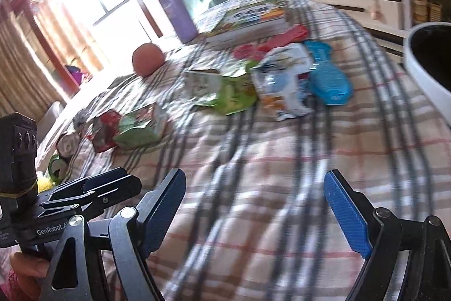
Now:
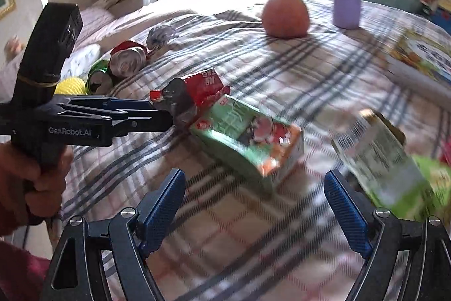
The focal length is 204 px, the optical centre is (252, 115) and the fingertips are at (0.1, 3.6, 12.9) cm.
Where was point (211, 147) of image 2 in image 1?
[127, 142]
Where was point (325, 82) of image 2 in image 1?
[177, 79]
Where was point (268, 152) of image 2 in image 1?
[146, 120]
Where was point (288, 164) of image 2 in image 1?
[160, 121]
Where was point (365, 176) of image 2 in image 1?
[199, 100]
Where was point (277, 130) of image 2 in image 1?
[147, 109]
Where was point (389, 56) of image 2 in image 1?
[208, 38]
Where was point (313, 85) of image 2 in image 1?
[170, 85]
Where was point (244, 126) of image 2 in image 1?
[134, 120]
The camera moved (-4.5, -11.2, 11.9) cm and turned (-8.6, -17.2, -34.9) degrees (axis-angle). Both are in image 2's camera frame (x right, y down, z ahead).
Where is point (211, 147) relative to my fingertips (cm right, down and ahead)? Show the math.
Match in image 1: (127, 142)
Lens distortion: too large to triangulate
Estimated depth: about 16.0 cm
Right of the camera: about -3.4 cm
Down from the camera: about 2.6 cm
From the fingertips = (right, down, depth) - fingertips = (-3.4, 2.6, 16.0) - (0.1, 3.6, 12.9) = (-3.5, -1.0, 3.1) cm
Between the fingers? no
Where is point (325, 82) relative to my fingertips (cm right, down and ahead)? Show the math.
Match in image 1: (177, 79)
Lens distortion: too large to triangulate
Estimated depth: about 22.2 cm
Right of the camera: about 8.4 cm
Down from the camera: about -3.8 cm
From the fingertips = (right, down, depth) - fingertips = (8.4, -3.8, 22.2) - (0.1, 3.6, 12.9) = (8.3, -7.4, 9.3) cm
Between the fingers? no
